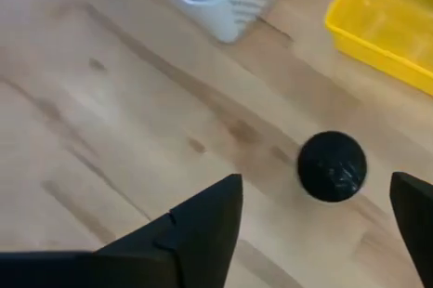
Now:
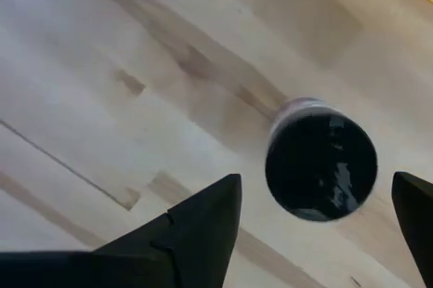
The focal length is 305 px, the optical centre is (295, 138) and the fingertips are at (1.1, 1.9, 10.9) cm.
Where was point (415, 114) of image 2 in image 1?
[410, 164]
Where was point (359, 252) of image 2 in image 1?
[376, 285]
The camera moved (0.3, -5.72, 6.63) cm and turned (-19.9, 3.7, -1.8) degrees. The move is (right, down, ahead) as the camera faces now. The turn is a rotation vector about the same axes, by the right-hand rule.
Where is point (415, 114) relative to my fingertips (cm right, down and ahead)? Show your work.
Match in image 1: (410, 164)
Lens distortion: small
With the camera's turn undone = (410, 164) rotated by (19.9, -3.7, 1.8) degrees = (392, 60)
Shift in y = 60 - 114 = -54 px
Pixels from centre = 60 - 138 = -78 px
Depth = (focal length × move down - pixels from centre × move ahead) / shift = (305 × (-5.72) - (-78) × 6.63) / (-54) = (-1744.6 - (-517.14)) / (-54) = -1227.46 / (-54) = 22.7 cm
Right of the camera = (x - centre x) × depth / focal length = (415 - 295) × 22.7 / 305 = 8.9 cm
Down from the camera = (y - centre y) × depth / focal length = (114 - 138) × 22.7 / 305 = -1.8 cm
From the fingertips = (right, down, depth) - fingertips = (8.9, -1.8, 22.7) - (1.1, 1.9, 10.9) = (7.8, -3.7, 11.8) cm
Between the fingers? no
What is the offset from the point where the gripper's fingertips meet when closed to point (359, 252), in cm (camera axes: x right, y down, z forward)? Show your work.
Match in image 1: (376, 285)
Lens distortion: small
With the camera's turn undone = (376, 285) rotated by (19.9, -3.7, 1.8) degrees = (346, 170)
Shift in y = 170 - 252 = -82 px
Pixels from centre = 170 - 138 = 32 px
Depth = (focal length × move down - pixels from centre × move ahead) / shift = (305 × (-5.72) - 32 × 6.63) / (-82) = (-1744.6 - 212.16) / (-82) = -1956.76 / (-82) = 23.9 cm
Right of the camera = (x - centre x) × depth / focal length = (359 - 295) × 23.9 / 305 = 5.0 cm
Down from the camera = (y - centre y) × depth / focal length = (252 - 138) × 23.9 / 305 = 8.9 cm
From the fingertips = (right, down, depth) - fingertips = (5.0, 8.9, 23.9) - (1.1, 1.9, 10.9) = (3.9, 7.0, 13.0) cm
Between the fingers? no
